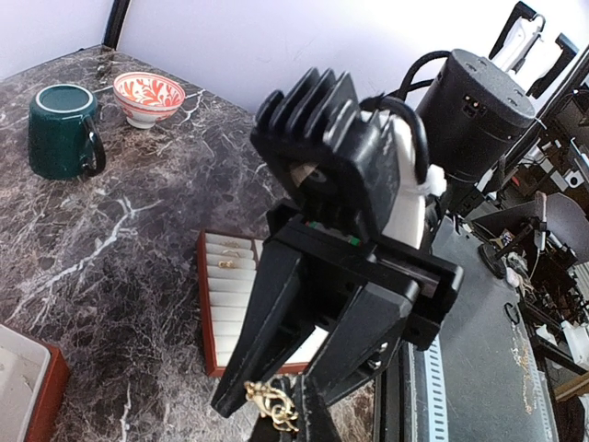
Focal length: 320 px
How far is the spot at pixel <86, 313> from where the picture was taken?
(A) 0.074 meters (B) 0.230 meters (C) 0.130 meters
(B)
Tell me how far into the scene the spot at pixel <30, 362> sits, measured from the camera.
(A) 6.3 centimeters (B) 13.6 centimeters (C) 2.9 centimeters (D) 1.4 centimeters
(B)
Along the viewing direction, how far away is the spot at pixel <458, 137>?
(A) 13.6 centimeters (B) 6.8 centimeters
(A)
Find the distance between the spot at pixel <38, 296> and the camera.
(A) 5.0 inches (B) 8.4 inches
(B)
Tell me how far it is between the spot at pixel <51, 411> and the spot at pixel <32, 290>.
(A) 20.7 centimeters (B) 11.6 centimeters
(B)
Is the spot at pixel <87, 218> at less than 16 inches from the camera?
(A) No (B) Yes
(B)
